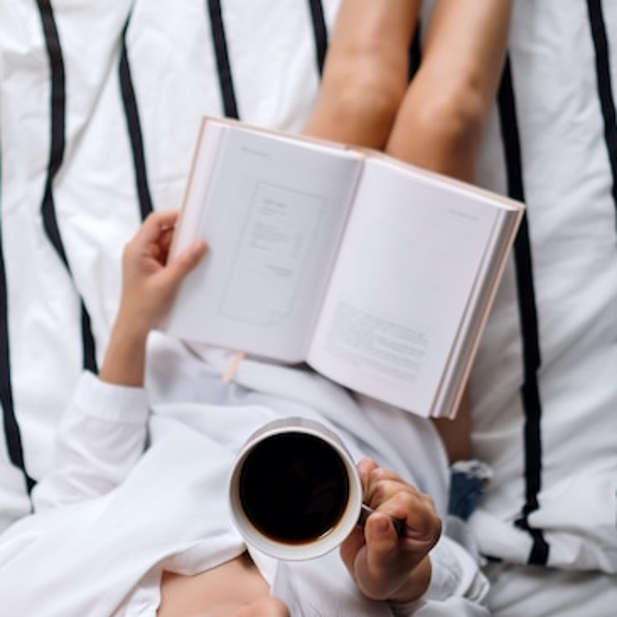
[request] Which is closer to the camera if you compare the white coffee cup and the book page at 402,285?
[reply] the white coffee cup
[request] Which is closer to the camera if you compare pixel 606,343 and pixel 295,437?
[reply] pixel 295,437
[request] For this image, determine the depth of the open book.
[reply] 45.1 inches
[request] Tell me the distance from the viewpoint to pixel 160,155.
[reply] 49.1 inches
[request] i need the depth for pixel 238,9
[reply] 49.4 inches
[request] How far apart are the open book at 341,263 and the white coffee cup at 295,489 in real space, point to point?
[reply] 10.5 inches
